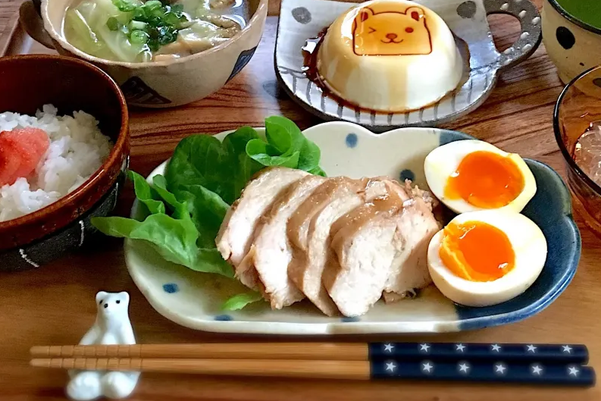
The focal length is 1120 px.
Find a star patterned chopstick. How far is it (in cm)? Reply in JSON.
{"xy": [342, 360], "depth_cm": 47.9}
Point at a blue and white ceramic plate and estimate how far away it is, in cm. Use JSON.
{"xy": [383, 319], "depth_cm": 49.5}
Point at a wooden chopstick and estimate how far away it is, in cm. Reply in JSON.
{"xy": [338, 369], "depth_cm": 47.4}
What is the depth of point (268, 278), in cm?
49.2
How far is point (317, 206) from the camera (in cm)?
51.0
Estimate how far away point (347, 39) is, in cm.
60.4
